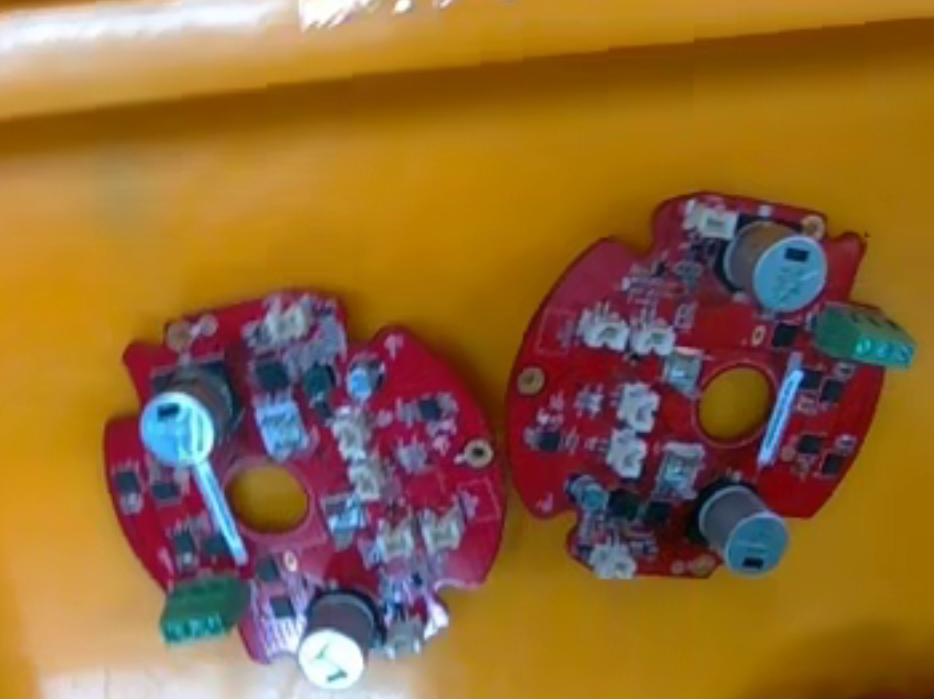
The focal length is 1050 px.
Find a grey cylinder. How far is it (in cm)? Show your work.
Pixel: (775, 268)
Endpoints: (729, 245), (820, 290)
Size in pixels = sqrt((820 - 729)^2 + (290 - 245)^2) = 102 px
Physical size ≈ 2.0 cm
Depth = focal length * physical size / size in pixels = 1050 * 2.0 / 102 = 20.6 cm
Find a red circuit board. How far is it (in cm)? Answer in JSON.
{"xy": [406, 489], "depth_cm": 23.7}
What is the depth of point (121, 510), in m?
0.246
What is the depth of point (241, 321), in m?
0.227
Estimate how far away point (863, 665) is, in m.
0.277
